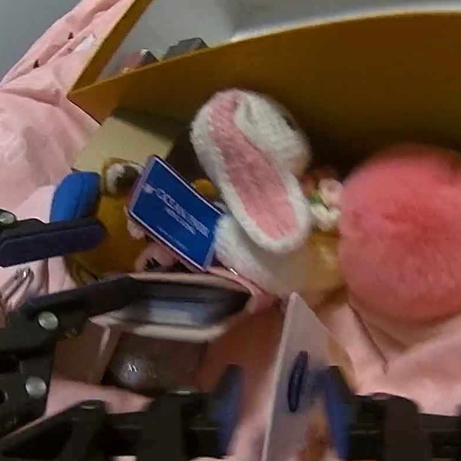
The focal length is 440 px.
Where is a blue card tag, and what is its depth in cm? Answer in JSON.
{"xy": [167, 206], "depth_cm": 19.3}
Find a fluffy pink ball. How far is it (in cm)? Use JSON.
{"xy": [419, 244], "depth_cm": 17.9}
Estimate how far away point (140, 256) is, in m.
0.206
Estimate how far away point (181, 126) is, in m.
0.264
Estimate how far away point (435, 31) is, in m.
0.143
